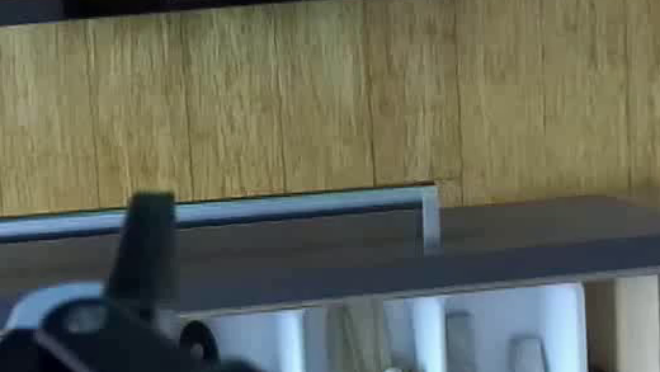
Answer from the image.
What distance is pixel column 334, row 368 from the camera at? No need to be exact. About 62 cm from the camera.
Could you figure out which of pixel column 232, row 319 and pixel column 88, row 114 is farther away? Farther: pixel column 88, row 114
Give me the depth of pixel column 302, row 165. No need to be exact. Estimated at 141 cm.
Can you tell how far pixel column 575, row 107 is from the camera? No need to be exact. About 150 cm.
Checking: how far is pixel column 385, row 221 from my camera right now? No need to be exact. Close to 62 cm.
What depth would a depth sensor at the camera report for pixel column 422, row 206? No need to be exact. Roughly 60 cm from the viewpoint.
